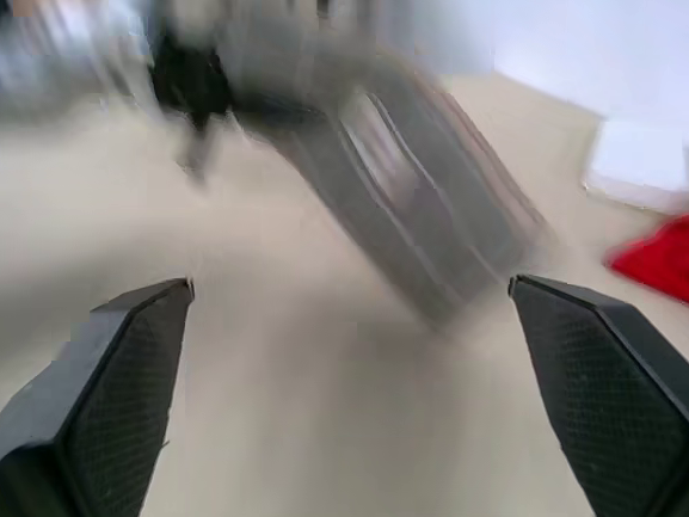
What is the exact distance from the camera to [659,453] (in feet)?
0.20

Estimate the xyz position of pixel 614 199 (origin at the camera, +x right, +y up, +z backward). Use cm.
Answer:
(27.1, 5.9, -47.9)

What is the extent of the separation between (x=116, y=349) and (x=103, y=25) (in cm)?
25.4

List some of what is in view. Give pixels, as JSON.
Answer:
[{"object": "blurred pouch", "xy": [435, 219]}]

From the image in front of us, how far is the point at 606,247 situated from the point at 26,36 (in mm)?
443

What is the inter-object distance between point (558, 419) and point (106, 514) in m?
0.08

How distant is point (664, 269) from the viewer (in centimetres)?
36.2

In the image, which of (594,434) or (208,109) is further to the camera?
(208,109)

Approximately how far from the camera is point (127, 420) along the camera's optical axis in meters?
0.07

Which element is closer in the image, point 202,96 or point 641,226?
point 202,96

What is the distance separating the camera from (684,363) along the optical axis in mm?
66

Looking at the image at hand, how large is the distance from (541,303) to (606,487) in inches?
1.34

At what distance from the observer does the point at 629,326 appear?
72mm

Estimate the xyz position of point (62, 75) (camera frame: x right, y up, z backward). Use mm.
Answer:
(-161, 104, -263)

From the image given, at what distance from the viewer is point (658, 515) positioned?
6.2 cm

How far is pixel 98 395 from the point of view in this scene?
0.06m

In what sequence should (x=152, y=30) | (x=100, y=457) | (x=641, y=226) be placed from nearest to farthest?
(x=100, y=457)
(x=152, y=30)
(x=641, y=226)

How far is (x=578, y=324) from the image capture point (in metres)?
0.08
